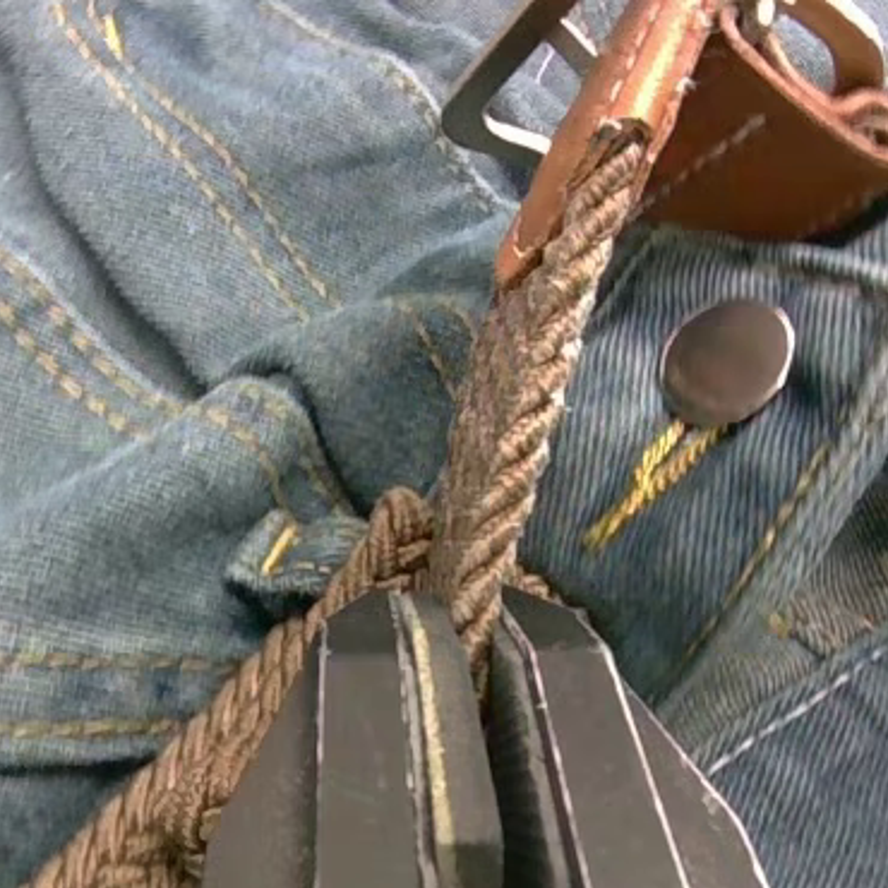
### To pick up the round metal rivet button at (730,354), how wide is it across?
The round metal rivet button at (730,354): about 1.4 centimeters.

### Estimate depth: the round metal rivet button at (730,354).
10.4 centimeters.

